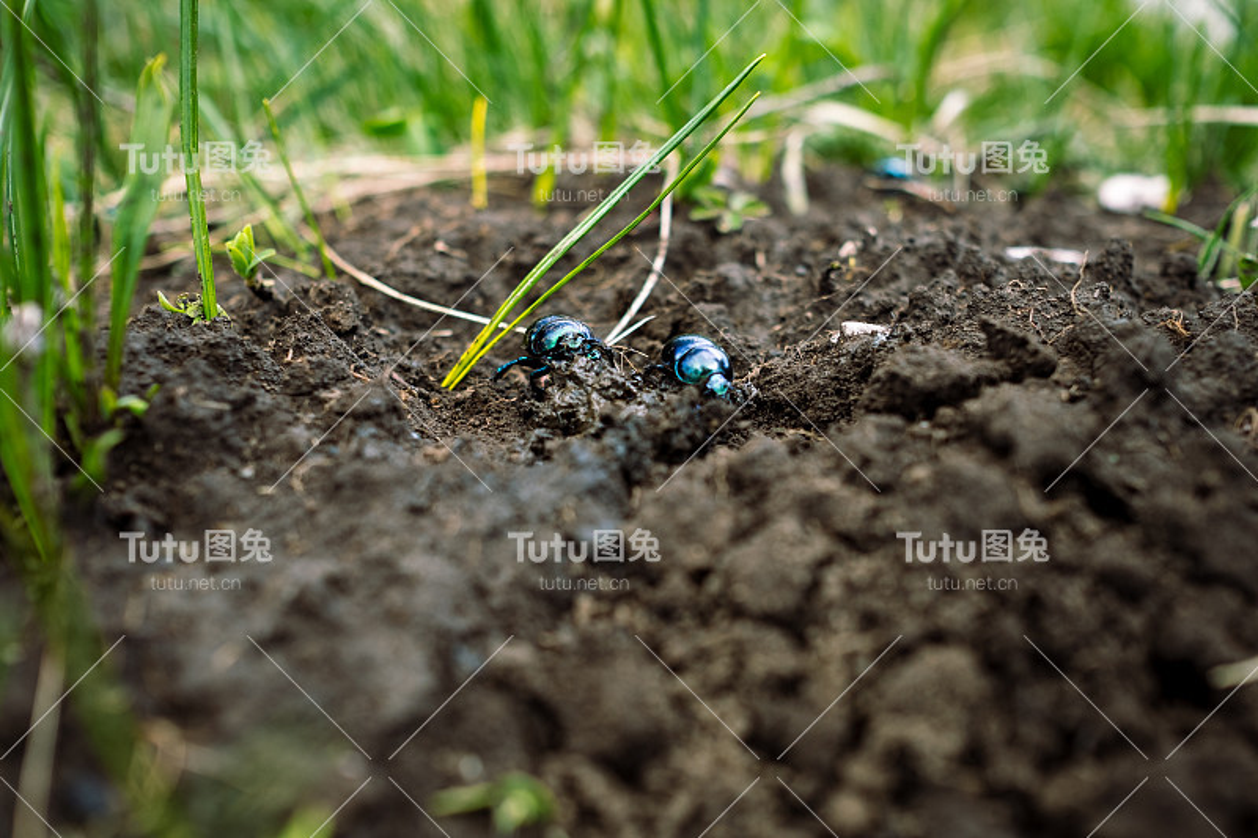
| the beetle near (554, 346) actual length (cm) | 2.1 |
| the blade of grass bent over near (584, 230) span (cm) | 8.5 |
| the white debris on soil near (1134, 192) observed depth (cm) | 33.1 |
